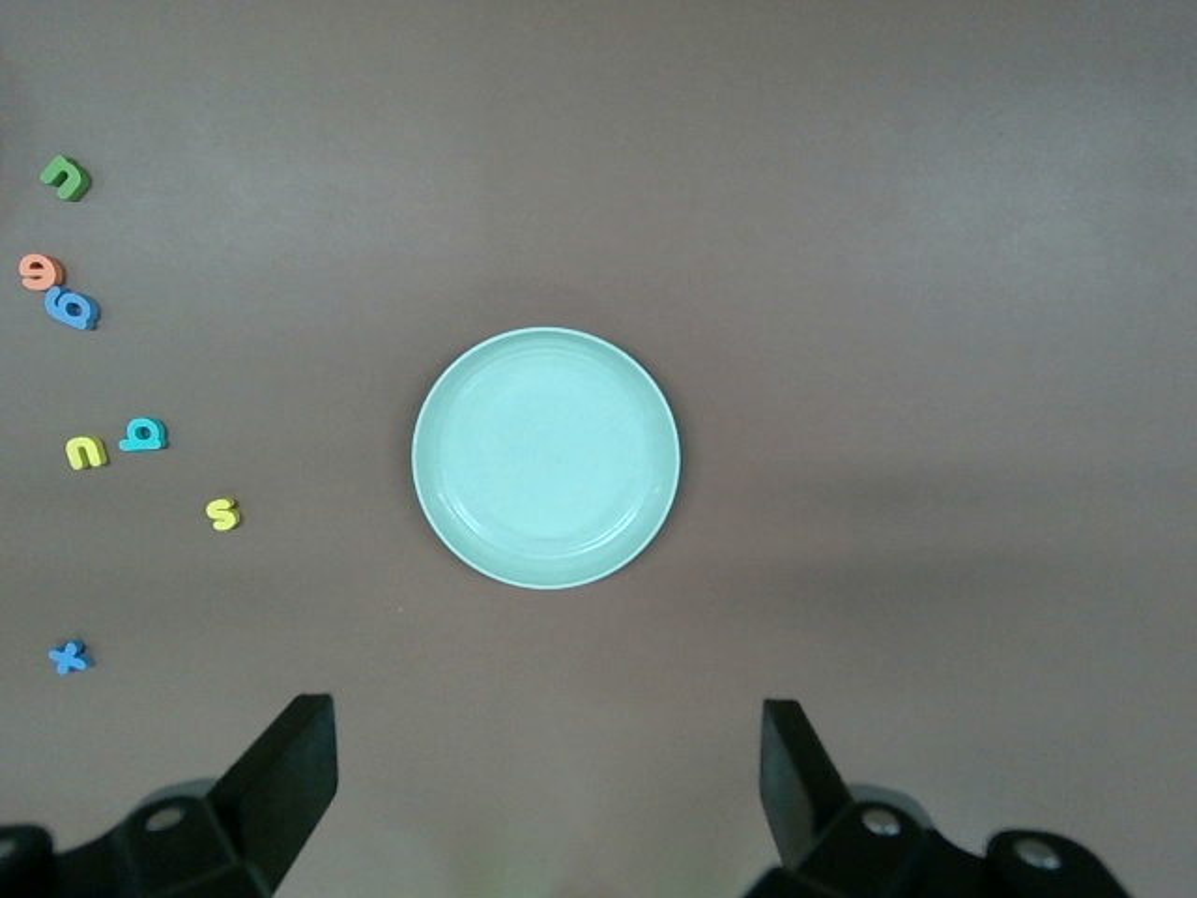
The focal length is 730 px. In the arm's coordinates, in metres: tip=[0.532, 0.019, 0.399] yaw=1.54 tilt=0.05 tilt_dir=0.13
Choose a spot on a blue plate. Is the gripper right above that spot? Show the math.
Blue plate: pixel (547, 453)
Spot straight below the gripper: (579, 443)
Error right in the image ≈ -0.025 m
Error up in the image ≈ -0.008 m
Image right, in the arm's axes = (cos(yaw), sin(yaw)) = (cos(1.54), sin(1.54)) = (0.031, 1.000)
Image up, in the arm's axes = (-sin(yaw), cos(yaw)) = (-1.000, 0.031)
Move = error right × image right + error up × image up = -0.025 × (0.031, 1.000) + (-0.008) × (-1.000, 0.031) = (0.007, -0.025) m
New position = tip + move = (0.532, 0.019) + (0.007, -0.025) = (0.539, -0.006) m
Distance to move = √(0.007² + (-0.025)²) = 0.026 m
Lined up (within 0.02 m)? 0.026 ≥ 0.02, so no
